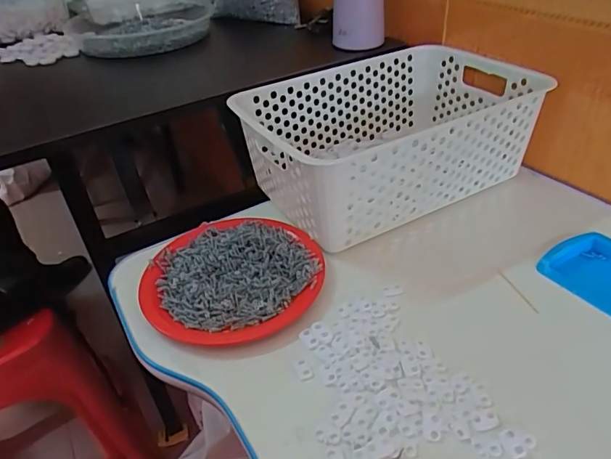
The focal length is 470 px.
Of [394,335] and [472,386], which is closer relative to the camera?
[472,386]

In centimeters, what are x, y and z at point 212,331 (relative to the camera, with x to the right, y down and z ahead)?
(-7.8, 8.5, 39.3)

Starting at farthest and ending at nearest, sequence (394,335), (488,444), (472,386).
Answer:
(394,335) > (472,386) > (488,444)

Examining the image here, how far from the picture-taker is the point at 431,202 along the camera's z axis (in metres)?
0.49

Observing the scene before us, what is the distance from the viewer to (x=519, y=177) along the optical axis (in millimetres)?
542

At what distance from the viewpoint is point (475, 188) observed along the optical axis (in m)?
0.52

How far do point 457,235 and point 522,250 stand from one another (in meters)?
0.06

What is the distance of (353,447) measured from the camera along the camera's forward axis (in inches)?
12.15

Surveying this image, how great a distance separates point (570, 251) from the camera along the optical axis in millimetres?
448

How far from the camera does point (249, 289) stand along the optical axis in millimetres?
428

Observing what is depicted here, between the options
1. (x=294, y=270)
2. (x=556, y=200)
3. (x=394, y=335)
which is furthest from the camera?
(x=556, y=200)

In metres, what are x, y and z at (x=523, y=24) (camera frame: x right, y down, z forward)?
(0.243, -0.228, 0.526)

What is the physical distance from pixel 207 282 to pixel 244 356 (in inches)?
3.60

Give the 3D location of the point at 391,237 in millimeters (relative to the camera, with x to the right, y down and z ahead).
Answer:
(88, 8, 485)

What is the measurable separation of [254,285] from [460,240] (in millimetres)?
206

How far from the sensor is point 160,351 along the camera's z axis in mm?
383

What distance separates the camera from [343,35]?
639 mm

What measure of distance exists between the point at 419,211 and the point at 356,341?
174 millimetres

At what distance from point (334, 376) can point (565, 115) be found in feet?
1.24

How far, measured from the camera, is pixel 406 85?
2.054ft

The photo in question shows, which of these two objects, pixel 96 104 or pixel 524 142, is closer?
pixel 524 142

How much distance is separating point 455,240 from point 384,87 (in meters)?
0.25

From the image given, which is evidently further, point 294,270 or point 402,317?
point 294,270
